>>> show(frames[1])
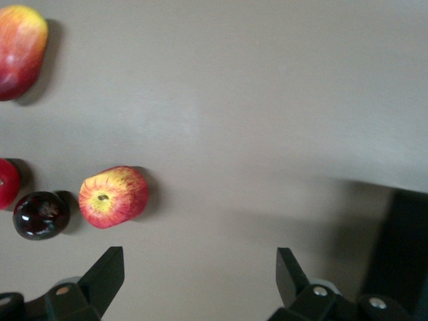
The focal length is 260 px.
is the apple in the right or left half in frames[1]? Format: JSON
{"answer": "left"}
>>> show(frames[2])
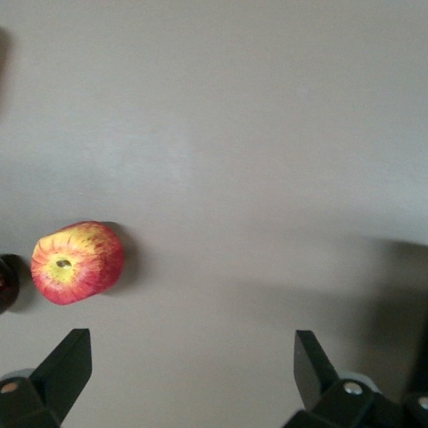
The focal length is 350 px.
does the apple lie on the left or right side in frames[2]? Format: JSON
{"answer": "left"}
